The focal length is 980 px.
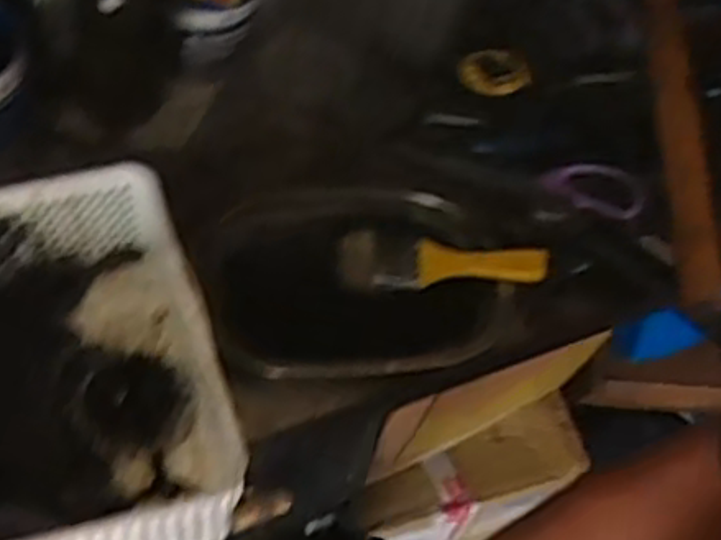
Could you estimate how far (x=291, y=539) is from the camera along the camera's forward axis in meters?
0.876

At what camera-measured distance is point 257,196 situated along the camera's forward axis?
0.722 metres

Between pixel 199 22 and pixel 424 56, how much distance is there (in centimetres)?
21.5

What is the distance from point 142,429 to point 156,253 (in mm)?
133

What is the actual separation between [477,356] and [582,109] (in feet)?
0.745

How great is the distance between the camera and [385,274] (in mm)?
706

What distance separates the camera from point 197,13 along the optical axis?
752 millimetres

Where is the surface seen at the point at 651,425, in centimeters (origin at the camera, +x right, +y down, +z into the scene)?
(33.1, 17.9, 122.0)

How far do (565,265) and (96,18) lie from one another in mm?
371

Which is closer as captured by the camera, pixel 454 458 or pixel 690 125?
pixel 690 125

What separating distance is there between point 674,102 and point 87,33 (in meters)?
0.447

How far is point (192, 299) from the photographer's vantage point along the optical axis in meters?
0.580

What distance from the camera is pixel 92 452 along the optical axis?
0.595 metres

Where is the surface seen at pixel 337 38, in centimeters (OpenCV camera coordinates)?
(-2.0, -20.0, 84.3)

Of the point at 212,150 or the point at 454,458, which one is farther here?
the point at 454,458

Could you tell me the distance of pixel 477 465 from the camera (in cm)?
110.2

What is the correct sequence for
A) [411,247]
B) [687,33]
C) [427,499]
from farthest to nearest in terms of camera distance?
1. [427,499]
2. [687,33]
3. [411,247]

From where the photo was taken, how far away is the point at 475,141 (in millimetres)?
786

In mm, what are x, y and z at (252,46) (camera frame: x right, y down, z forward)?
(-91, -188, 811)

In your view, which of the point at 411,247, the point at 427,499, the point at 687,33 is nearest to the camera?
the point at 411,247

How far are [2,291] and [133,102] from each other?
0.192m

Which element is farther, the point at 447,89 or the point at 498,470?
the point at 498,470

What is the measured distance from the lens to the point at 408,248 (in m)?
0.721
